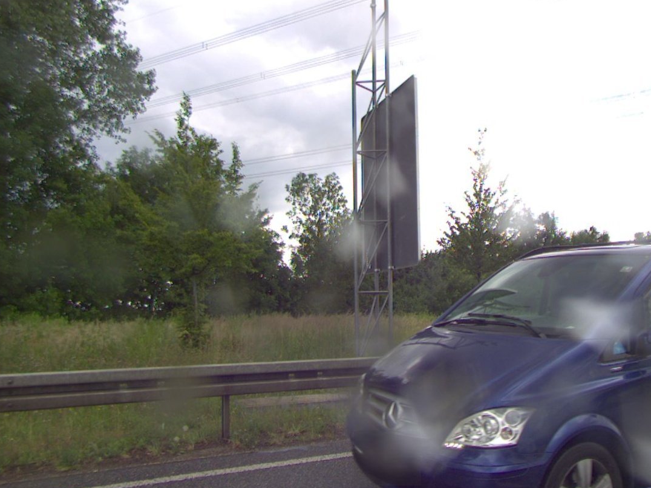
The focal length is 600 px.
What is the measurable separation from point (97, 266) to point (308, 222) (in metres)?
12.6

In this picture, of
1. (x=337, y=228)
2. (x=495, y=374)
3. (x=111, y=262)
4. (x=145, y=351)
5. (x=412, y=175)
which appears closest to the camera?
(x=495, y=374)

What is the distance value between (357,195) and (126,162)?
34.0m

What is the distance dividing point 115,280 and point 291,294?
34.3 feet

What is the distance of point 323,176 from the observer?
4081 centimetres

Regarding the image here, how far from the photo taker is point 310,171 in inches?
1567

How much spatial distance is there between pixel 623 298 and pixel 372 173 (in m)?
4.37

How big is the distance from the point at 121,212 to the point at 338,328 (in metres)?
23.2

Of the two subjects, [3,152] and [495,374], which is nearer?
[495,374]

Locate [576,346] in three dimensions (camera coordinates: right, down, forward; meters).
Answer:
(1.85, 0.72, 4.19)

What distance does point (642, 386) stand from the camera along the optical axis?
3.54m

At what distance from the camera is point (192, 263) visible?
15803 mm

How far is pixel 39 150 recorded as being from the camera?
27.8 m

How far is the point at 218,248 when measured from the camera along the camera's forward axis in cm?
1453

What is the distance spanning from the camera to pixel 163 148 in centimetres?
1515

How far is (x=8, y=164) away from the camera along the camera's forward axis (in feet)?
86.4

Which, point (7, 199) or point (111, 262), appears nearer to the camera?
point (7, 199)

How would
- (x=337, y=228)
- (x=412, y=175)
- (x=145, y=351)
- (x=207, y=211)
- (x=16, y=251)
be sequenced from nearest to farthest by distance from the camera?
(x=412, y=175)
(x=145, y=351)
(x=207, y=211)
(x=16, y=251)
(x=337, y=228)

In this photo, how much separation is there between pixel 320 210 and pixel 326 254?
3.15 metres

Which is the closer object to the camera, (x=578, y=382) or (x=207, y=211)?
(x=578, y=382)

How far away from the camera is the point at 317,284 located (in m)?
39.7

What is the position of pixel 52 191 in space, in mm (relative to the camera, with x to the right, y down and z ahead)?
(-12303, -2250, 28682)

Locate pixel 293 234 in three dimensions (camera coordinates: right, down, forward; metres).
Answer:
(-2.04, -0.60, 39.49)
